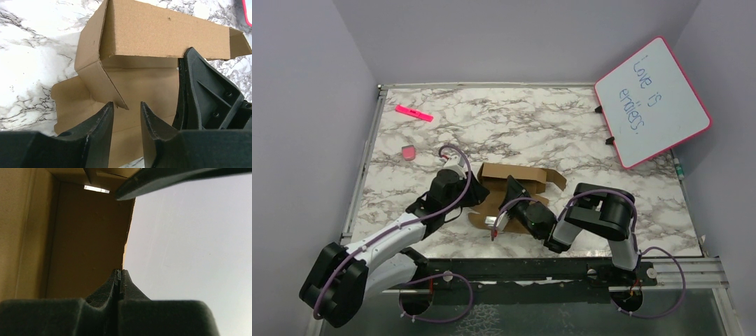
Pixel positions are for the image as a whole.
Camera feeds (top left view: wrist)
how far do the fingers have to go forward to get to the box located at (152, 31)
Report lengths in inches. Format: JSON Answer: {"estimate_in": 1.8}
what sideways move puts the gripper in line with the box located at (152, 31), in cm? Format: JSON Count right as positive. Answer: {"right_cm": 2.5}
